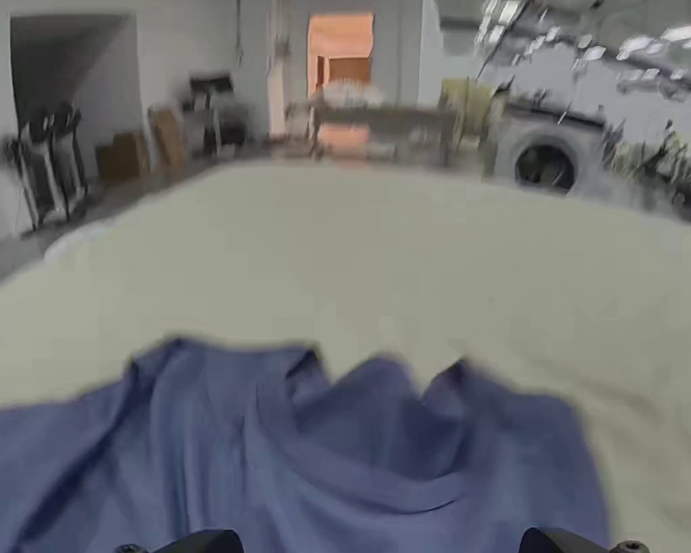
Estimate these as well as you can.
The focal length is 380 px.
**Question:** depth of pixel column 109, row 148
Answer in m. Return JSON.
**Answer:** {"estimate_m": 4.664}

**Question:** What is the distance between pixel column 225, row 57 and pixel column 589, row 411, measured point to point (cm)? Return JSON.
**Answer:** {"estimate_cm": 723.6}

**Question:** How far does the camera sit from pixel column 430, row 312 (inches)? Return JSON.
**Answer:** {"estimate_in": 14.2}

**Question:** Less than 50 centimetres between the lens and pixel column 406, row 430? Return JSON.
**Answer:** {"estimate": true}

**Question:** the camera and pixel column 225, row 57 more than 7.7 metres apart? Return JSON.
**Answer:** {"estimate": false}

